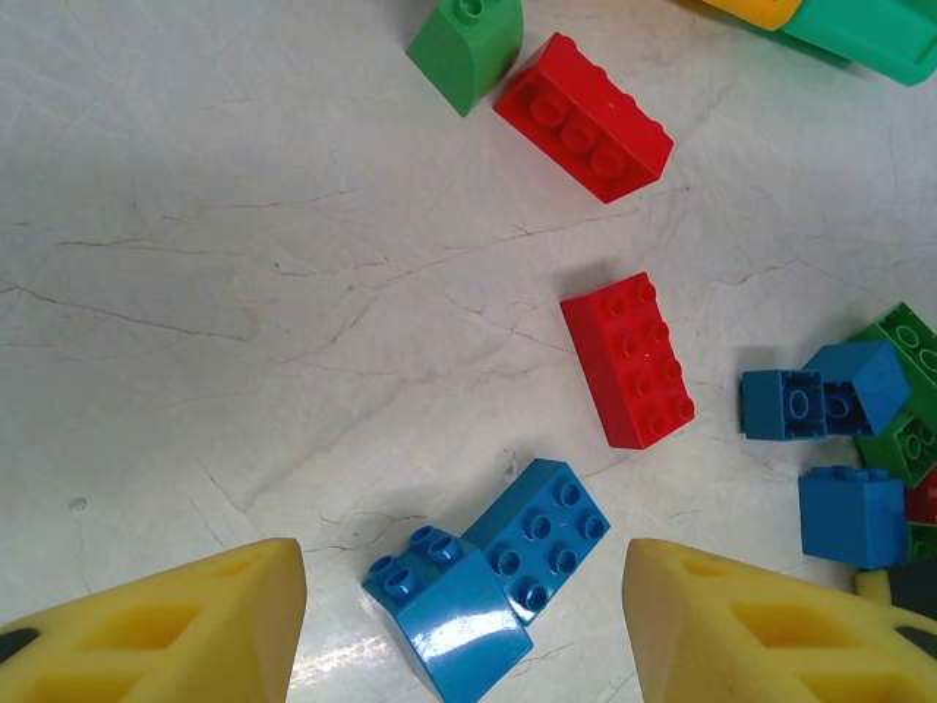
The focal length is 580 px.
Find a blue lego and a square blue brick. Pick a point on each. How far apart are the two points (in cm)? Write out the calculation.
Blue lego: at (854, 526), depth ~ 26.4 cm
Square blue brick: at (782, 402), depth ~ 25.1 cm
Difference across the image ~ 7.2 cm
Depth difference = 26.4 - 25.1 = 1.3 cm
Straight-line distance = sqrt(difference across the image**2 + depth difference**2) = sqrt(7.2**2 + 1.3**2) = 7.3 cm
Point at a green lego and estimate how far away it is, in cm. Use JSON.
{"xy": [466, 44], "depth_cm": 19.0}
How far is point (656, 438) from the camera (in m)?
0.222
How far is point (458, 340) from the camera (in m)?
0.210
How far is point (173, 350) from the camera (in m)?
0.168
